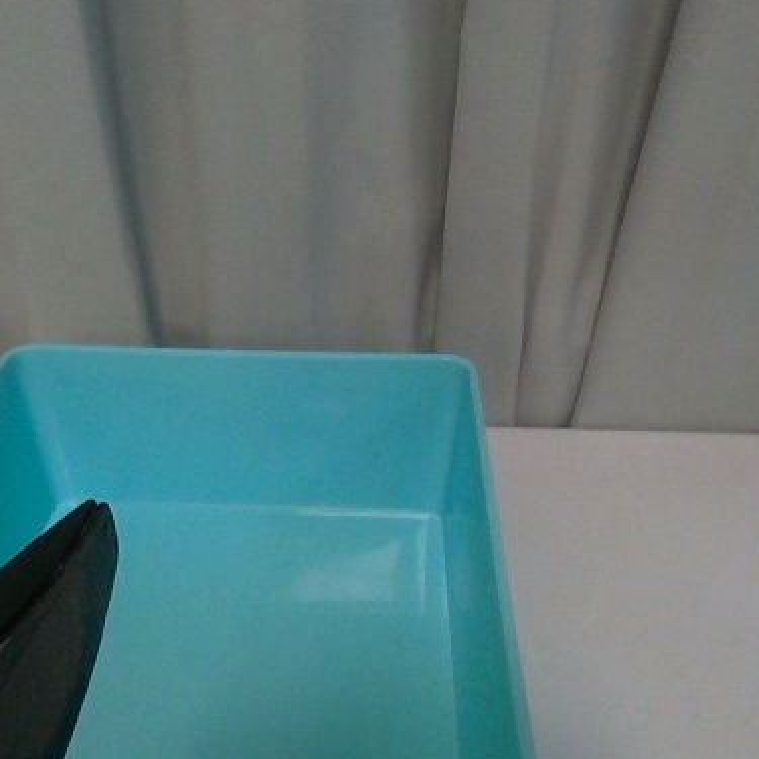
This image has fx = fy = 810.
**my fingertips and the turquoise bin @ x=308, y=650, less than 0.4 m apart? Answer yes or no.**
yes

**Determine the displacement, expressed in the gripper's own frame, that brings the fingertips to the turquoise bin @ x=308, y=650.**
left 0.031 m, down 0.249 m, forward 0.178 m

